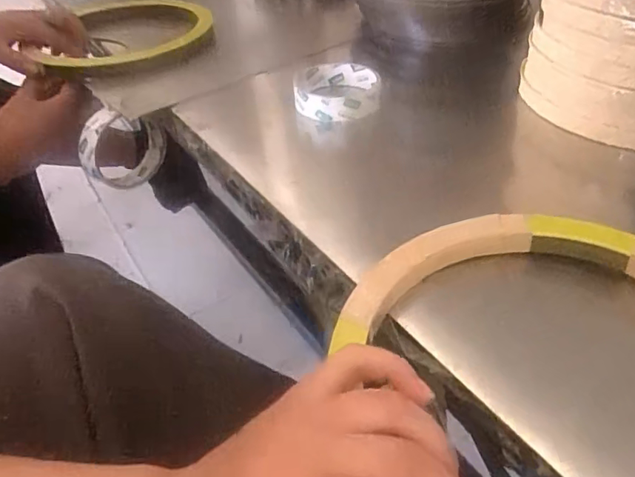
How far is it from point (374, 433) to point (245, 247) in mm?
860

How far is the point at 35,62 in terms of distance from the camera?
0.61 m

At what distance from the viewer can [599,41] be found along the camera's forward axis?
1.311ft

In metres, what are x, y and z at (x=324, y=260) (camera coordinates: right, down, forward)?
(0.007, 0.017, 0.469)

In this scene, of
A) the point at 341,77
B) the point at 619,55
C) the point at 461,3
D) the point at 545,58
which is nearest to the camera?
the point at 619,55

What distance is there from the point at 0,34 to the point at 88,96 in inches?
4.64

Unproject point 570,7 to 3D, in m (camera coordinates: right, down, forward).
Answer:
(0.204, -0.187, 0.404)

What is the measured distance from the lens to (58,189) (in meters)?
1.67

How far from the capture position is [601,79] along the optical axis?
41.7 centimetres

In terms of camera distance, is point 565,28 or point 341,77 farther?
point 341,77

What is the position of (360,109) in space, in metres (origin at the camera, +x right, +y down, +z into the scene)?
(0.041, -0.122, 0.492)

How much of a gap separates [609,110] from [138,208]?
141.6 centimetres

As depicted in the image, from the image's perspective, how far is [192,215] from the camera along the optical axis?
5.125 feet

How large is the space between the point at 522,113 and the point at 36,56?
53.5cm

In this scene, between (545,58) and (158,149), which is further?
(158,149)

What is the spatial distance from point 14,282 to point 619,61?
460 mm

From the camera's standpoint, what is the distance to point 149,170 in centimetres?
58.8

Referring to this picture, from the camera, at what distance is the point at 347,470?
0.677 ft

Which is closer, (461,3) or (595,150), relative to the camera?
(595,150)

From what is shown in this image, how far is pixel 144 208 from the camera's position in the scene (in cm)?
161.2

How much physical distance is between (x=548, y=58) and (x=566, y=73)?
23 mm

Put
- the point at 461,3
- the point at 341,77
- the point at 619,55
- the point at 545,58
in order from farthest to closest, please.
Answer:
the point at 461,3
the point at 341,77
the point at 545,58
the point at 619,55

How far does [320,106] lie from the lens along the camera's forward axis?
496 millimetres
